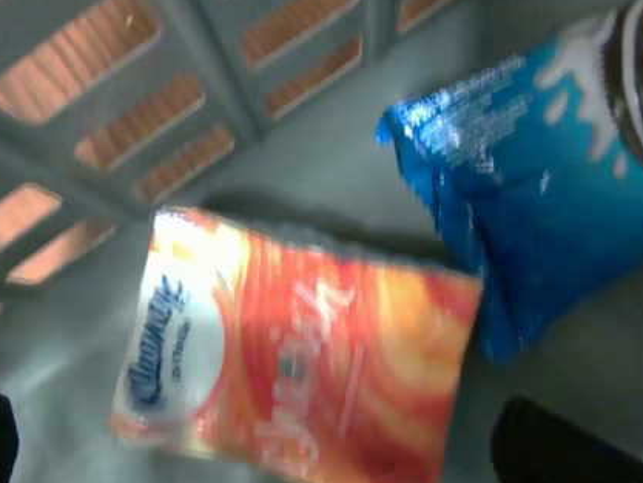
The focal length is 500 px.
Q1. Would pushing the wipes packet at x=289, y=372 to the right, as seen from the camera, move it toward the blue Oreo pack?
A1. yes

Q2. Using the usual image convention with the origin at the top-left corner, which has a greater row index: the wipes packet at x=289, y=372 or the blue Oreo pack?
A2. the wipes packet

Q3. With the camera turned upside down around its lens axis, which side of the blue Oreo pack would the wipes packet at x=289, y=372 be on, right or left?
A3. right

